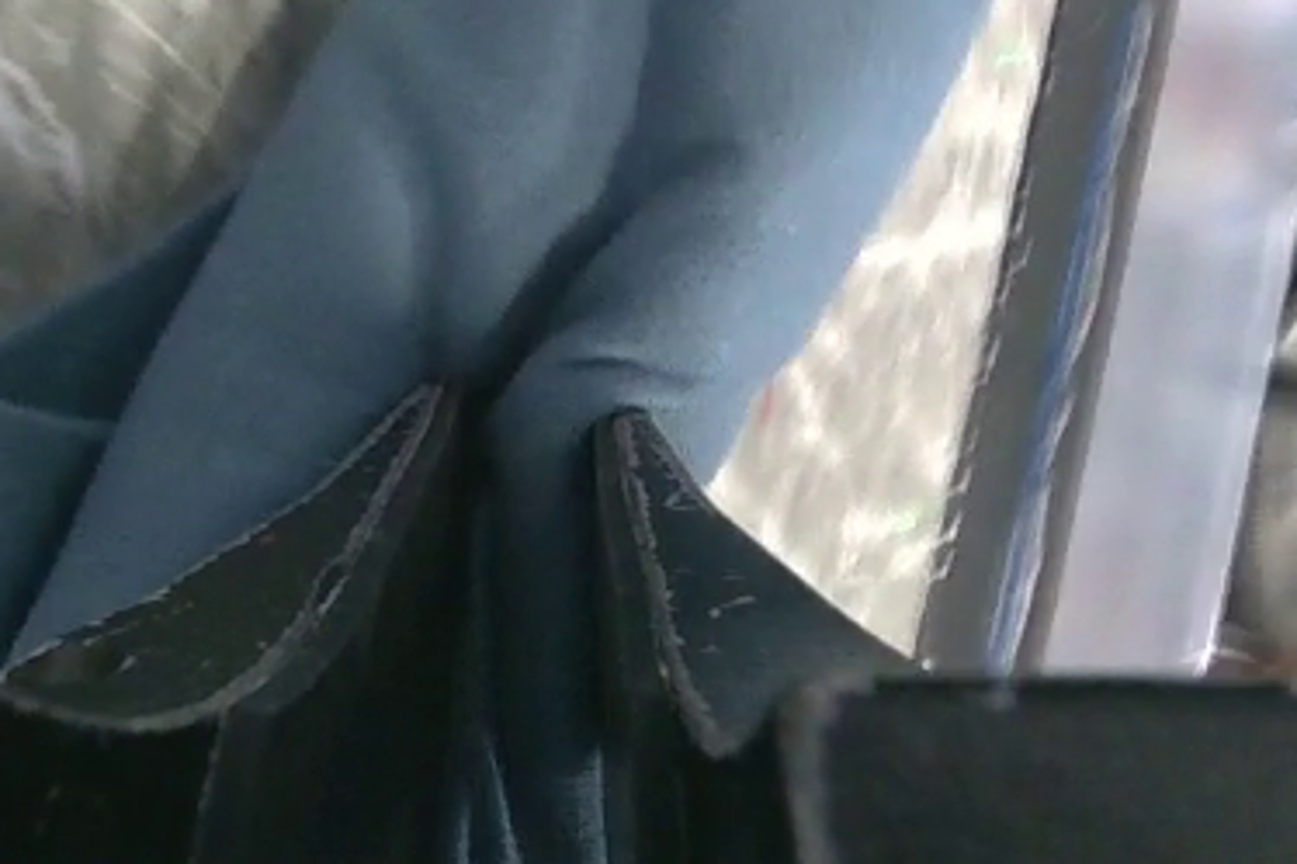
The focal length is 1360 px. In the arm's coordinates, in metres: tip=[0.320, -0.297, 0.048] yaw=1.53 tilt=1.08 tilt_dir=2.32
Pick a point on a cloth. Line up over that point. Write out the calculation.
Cloth: pixel (619, 74)
Spot straight below the gripper: (524, 416)
Offset right in the image: about 0.022 m
Offset up in the image: about 0.036 m
Image right, in the arm's axes = (cos(yaw), sin(yaw)) = (cos(1.53), sin(1.53)) = (0.041, 0.999)
Image up, in the arm's axes = (-sin(yaw), cos(yaw)) = (-0.999, 0.041)
Move = offset right * image right + offset up * image up = 0.022 * (0.041, 0.999) + 0.036 * (-0.999, 0.041) = (-0.035, 0.023) m
Target = tip + move = (0.320, -0.297) + (-0.035, 0.023) = (0.285, -0.274) m
Length of the move = sqrt((-0.035)^2 + 0.023^2) = 0.042 m
Lined up already (within 0.02 m)? 0.042 >= 0.02, so no
